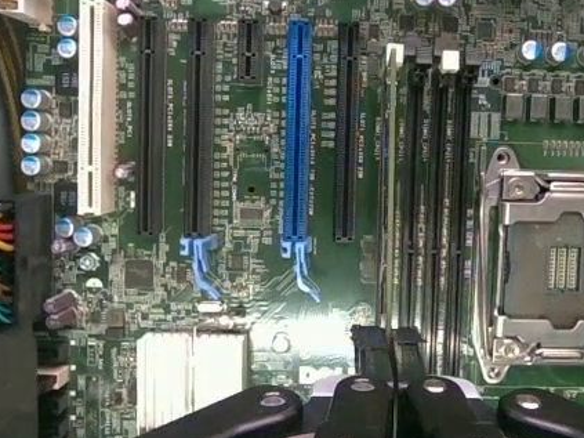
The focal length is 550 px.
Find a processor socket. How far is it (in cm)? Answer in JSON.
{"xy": [566, 296], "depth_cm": 23.5}
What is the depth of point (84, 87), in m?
0.213
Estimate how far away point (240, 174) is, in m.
0.231
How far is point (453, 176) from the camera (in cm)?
23.2
